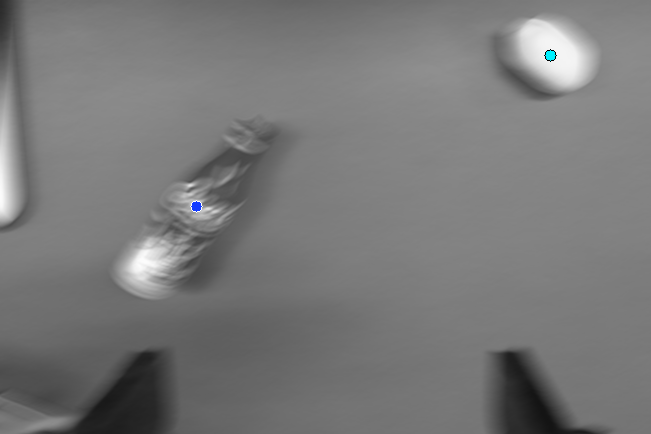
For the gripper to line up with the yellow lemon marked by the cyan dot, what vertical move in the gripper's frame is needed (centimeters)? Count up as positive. +10.9
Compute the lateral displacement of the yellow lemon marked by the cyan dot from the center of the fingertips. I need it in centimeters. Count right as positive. +18.2
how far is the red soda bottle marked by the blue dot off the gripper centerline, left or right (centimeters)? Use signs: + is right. -14.2
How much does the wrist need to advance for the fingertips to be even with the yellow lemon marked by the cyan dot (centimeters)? 37.4
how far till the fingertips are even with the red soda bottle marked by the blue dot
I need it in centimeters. 36.1
